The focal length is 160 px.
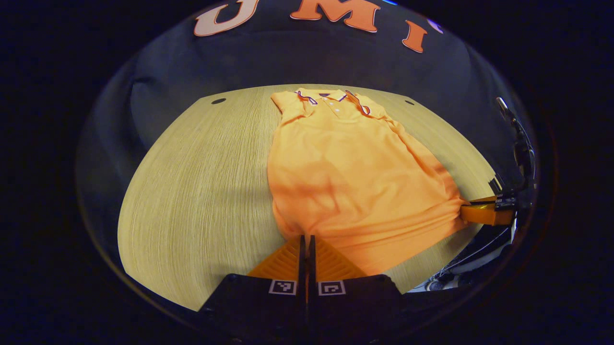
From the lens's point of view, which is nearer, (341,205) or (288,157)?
(341,205)

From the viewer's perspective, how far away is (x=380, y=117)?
34.4 cm

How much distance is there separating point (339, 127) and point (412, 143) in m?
0.17

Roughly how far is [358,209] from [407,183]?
102 mm

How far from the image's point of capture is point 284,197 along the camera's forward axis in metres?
0.18

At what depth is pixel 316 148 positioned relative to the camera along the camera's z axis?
0.795ft

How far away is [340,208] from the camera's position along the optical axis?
0.557 ft

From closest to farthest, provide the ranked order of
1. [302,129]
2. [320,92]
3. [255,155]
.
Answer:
[255,155]
[302,129]
[320,92]

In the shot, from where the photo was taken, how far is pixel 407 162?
0.23 metres

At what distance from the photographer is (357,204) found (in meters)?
0.17

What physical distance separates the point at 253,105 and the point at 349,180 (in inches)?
14.61

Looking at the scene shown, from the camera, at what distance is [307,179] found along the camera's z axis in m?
0.20

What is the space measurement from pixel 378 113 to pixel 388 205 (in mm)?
312

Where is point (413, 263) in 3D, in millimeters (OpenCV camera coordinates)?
(129, 119, 121)

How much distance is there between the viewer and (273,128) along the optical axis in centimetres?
29.0

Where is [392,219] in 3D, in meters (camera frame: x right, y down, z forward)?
(0.105, 0.060, 0.158)

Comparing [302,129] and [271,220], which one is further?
[302,129]
